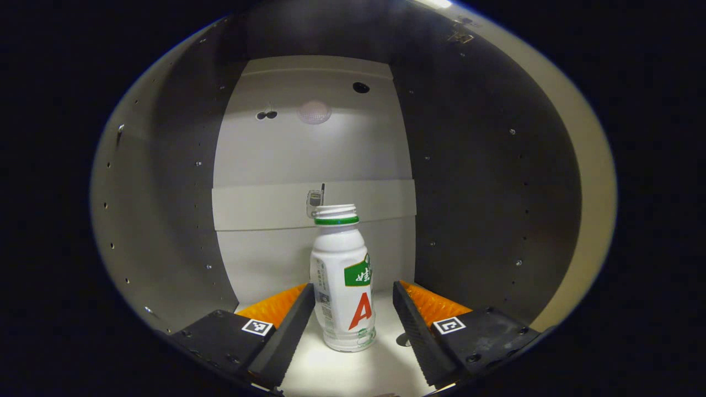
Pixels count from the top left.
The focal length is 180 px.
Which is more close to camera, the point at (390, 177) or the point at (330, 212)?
The point at (330, 212)
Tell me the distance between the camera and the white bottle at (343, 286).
About 132 mm
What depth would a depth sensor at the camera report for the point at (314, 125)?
About 265 mm
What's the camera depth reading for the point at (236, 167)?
About 229 mm
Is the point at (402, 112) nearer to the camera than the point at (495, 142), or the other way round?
The point at (495, 142)
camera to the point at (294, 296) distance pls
About 125 mm
